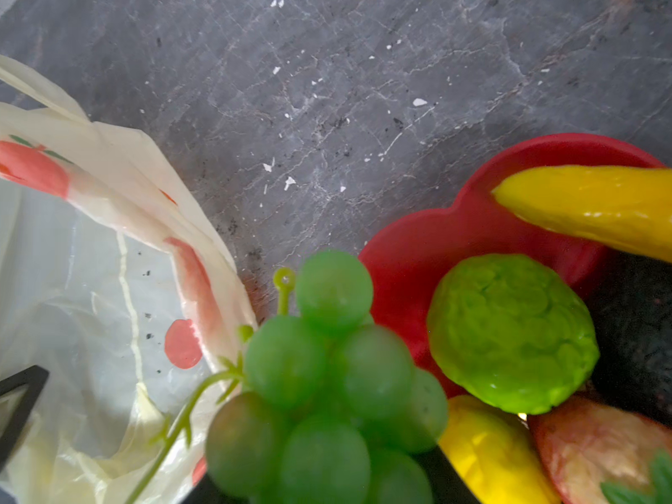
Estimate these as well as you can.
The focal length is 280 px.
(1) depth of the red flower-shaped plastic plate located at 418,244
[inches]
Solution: 6.3 in
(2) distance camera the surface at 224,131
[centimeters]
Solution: 25.2 cm
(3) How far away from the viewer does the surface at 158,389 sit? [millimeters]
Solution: 270 mm
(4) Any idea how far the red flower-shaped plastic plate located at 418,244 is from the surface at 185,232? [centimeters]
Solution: 14.8 cm
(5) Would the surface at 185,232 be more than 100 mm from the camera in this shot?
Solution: Yes
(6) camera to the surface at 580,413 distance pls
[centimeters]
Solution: 12.3 cm
